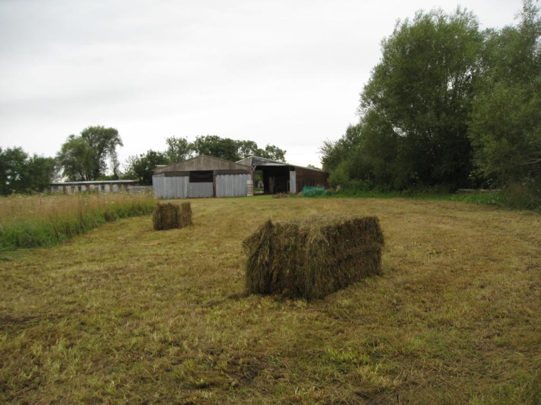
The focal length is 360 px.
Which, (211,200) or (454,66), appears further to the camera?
(211,200)

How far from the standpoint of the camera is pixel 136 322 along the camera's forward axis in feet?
11.7

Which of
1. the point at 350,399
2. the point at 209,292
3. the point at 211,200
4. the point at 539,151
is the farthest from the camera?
the point at 211,200

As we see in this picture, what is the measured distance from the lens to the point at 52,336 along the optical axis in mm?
3332

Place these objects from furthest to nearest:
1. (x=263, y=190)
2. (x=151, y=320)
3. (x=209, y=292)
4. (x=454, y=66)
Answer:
(x=263, y=190)
(x=454, y=66)
(x=209, y=292)
(x=151, y=320)

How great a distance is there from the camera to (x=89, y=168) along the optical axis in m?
66.1

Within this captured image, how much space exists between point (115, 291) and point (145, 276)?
70 centimetres

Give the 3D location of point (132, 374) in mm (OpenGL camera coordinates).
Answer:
(-1016, -1268, -2635)

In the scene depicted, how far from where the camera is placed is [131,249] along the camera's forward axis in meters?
7.47

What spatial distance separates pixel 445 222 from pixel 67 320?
9692mm

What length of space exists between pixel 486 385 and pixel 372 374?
0.73 metres

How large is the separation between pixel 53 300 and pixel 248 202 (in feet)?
60.5

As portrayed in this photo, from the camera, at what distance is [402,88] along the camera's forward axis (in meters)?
20.8

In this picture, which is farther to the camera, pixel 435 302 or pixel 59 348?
pixel 435 302

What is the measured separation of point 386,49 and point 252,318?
22394mm

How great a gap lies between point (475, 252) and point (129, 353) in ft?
19.1

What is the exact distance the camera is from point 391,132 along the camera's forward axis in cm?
2258

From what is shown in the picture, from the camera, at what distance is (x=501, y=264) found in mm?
5375

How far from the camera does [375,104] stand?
23141 mm

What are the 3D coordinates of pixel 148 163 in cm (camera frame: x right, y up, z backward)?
(-1649, 526, -4853)

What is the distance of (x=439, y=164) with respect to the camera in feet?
70.9

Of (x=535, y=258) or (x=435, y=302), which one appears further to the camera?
(x=535, y=258)

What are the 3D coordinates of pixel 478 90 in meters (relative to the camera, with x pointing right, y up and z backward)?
(10.10, 5.44, -17.36)
